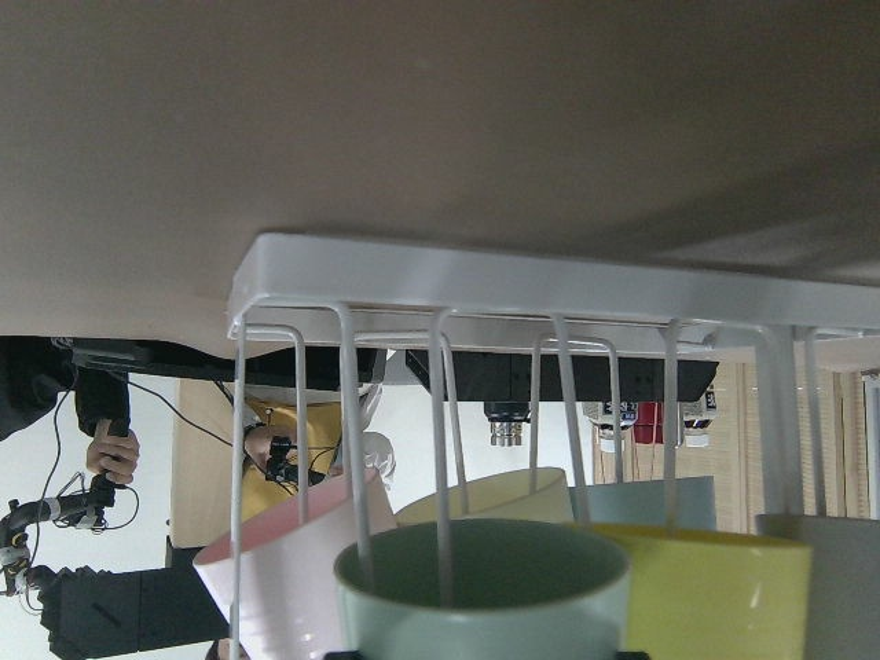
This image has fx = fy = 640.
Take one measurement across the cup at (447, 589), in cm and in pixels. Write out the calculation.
Real size ≈ 6.6 cm
Edges: (338, 589), (627, 589)
Apparent size = 627 - 338 = 289 px
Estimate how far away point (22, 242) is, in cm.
15.5
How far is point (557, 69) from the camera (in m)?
0.069
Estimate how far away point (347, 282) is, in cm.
14.6
